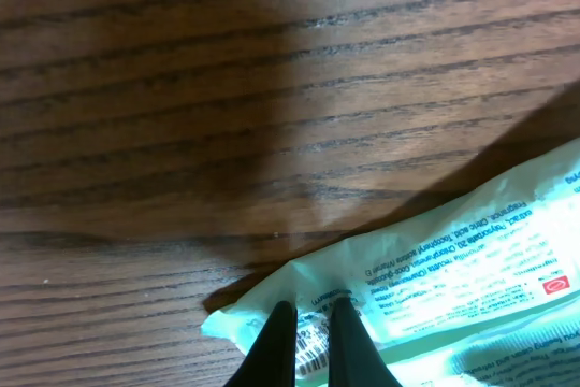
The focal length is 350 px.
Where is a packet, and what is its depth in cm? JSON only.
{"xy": [540, 237], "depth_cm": 8.0}
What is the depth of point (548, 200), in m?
0.077
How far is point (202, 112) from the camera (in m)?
0.075
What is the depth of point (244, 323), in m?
0.099
